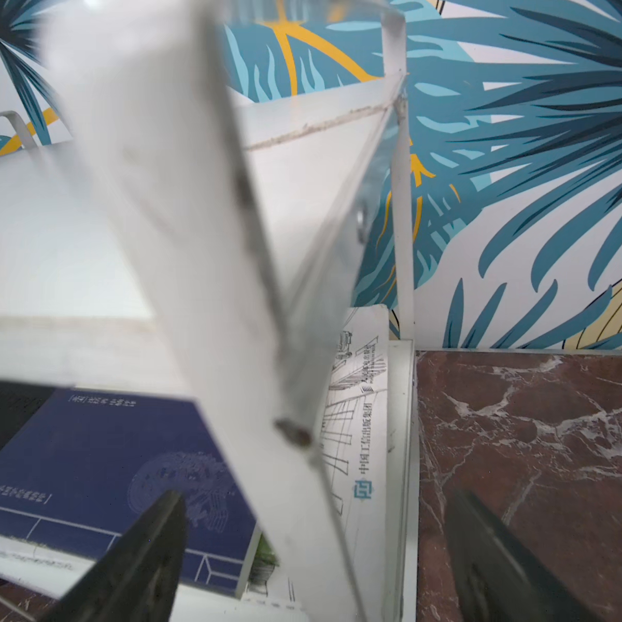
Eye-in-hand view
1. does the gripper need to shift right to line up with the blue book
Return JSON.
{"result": false}
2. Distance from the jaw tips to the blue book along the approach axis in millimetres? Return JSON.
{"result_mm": 88}
